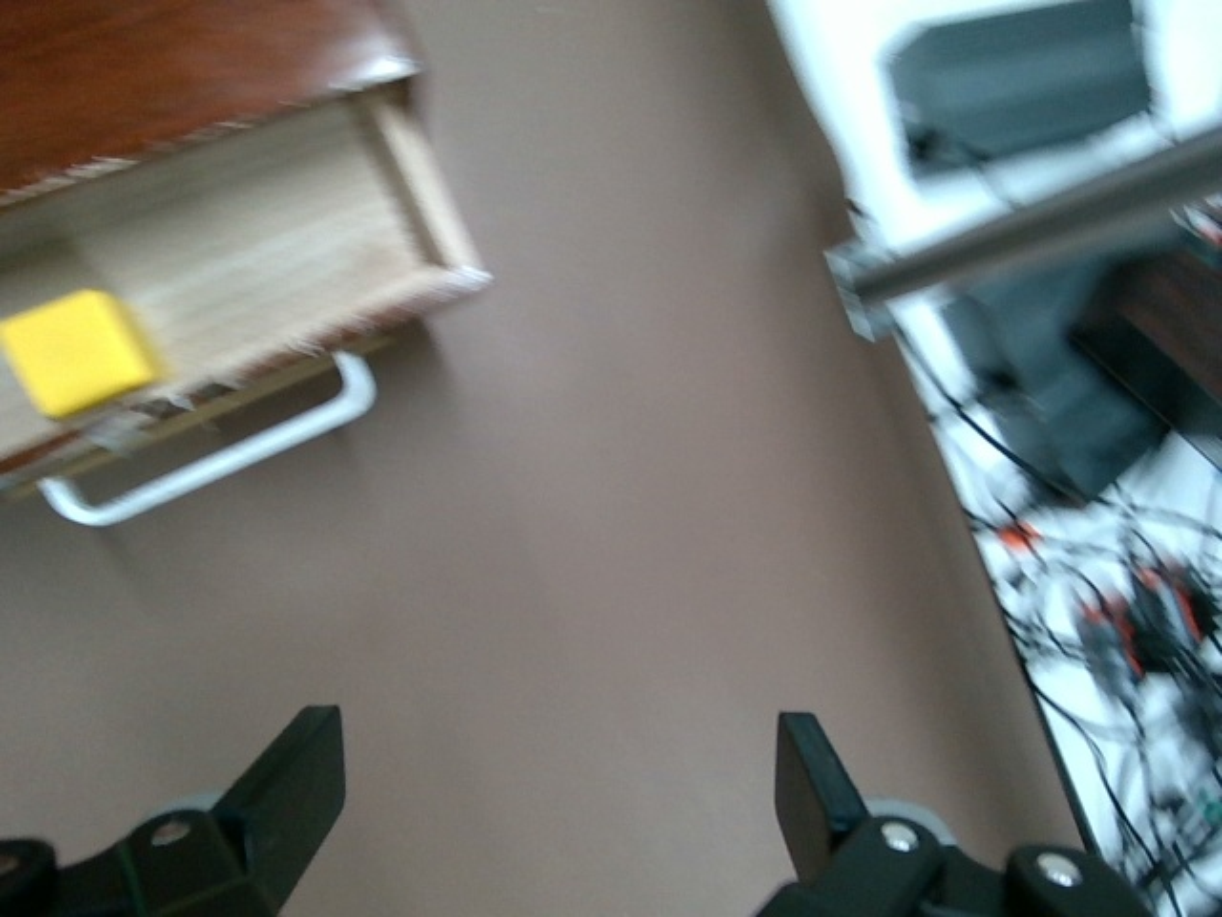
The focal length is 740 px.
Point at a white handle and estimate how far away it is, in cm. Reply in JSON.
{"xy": [358, 392], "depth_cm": 40.2}
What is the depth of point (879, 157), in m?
0.530
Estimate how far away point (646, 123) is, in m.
0.605
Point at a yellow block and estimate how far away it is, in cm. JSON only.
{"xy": [73, 352], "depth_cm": 34.7}
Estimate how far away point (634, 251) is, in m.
0.605
